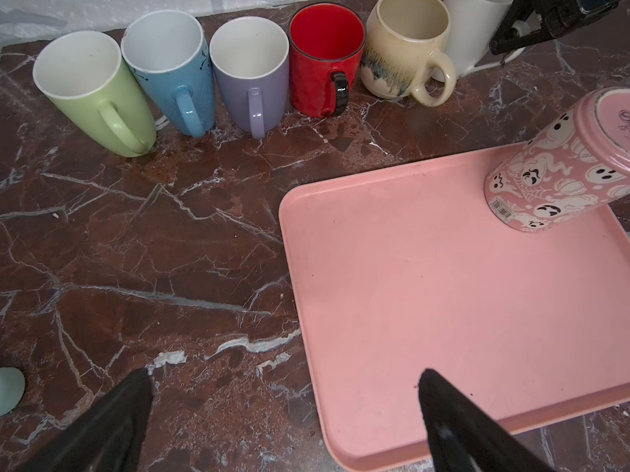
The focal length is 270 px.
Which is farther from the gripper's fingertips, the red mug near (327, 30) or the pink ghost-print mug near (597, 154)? The red mug
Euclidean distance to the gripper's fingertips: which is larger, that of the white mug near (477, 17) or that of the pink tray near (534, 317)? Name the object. The white mug
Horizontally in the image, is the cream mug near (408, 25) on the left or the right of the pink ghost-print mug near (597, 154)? Left
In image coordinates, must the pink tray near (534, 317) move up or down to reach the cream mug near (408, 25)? Up
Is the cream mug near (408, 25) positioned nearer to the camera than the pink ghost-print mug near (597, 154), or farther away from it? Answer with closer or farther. Farther
